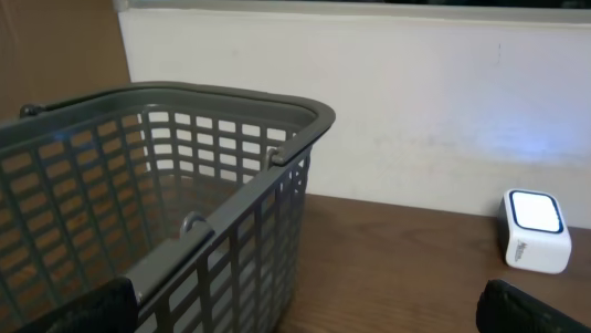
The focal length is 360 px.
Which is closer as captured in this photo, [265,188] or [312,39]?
[265,188]

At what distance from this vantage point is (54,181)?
377 millimetres

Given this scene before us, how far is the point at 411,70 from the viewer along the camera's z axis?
24.21 inches

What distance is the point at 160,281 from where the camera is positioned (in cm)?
15.9

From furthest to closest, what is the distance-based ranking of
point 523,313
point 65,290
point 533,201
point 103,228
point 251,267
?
point 533,201, point 103,228, point 65,290, point 251,267, point 523,313

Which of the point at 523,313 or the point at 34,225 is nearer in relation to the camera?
the point at 523,313

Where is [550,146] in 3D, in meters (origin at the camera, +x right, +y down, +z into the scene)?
(0.446, -0.035, 0.610)

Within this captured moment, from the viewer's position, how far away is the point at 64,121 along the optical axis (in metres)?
0.381

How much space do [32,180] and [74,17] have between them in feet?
1.229

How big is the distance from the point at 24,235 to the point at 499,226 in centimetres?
69.4

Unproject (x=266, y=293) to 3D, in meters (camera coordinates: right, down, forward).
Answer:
(-0.028, 0.124, 0.349)

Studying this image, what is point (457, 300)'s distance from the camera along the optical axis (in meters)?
0.500

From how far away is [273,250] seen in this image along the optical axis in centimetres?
33.5

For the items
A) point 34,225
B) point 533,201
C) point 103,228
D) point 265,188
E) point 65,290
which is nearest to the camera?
point 265,188

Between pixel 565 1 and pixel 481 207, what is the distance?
1.233 ft

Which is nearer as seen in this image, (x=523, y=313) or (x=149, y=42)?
(x=523, y=313)

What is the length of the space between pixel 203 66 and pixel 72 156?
1.187 feet

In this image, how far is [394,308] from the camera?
488 mm

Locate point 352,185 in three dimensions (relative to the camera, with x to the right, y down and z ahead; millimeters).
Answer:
(118, 39, 734)

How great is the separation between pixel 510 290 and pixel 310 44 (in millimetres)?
607

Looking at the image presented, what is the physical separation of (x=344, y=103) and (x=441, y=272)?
335mm

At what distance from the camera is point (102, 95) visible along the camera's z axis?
0.425m

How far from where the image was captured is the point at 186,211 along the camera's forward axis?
524 millimetres
